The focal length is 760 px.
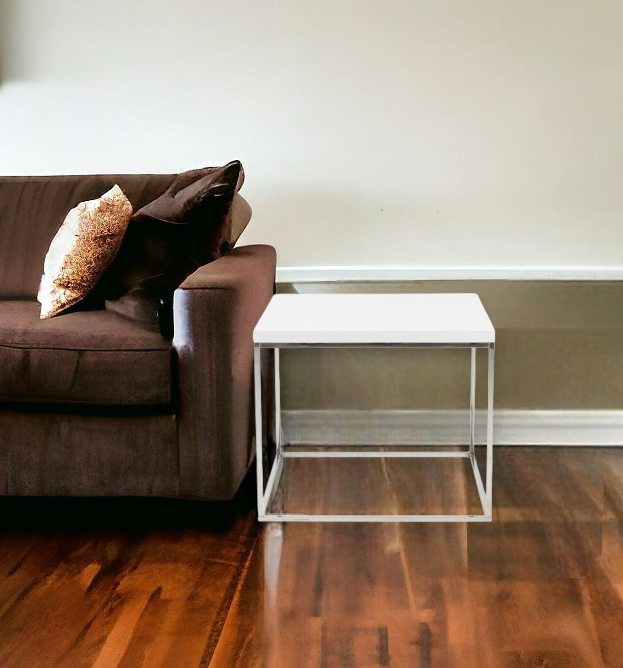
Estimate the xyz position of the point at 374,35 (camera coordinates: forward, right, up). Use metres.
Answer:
(2.38, 0.20, 0.94)

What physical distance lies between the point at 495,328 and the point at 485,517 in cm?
77

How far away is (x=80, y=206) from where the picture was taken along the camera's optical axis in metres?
2.09

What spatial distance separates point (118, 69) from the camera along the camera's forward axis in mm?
2473

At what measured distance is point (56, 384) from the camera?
1796 millimetres

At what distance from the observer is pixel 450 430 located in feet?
8.38

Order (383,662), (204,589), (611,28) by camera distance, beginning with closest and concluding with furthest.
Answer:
1. (383,662)
2. (204,589)
3. (611,28)

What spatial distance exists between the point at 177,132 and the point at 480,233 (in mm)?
1047

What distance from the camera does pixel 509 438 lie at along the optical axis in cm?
254

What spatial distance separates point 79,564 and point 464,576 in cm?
87

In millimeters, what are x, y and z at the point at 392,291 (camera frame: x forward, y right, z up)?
(2514, 270, 142)

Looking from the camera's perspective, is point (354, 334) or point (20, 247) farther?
point (20, 247)

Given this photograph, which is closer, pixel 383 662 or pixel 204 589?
pixel 383 662

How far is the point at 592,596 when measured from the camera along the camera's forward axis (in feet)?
5.12

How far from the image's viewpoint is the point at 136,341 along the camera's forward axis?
1.80 meters

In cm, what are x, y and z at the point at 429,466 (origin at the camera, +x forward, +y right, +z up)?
(235, 37, -41)

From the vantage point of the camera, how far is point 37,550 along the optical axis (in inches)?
70.6

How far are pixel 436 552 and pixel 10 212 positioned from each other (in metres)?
1.64

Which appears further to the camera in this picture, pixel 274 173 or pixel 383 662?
pixel 274 173

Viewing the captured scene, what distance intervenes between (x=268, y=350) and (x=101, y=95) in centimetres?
101

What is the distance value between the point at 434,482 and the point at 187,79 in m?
1.49

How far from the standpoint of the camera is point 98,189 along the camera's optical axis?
7.74 ft

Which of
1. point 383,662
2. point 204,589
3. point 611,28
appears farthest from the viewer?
point 611,28
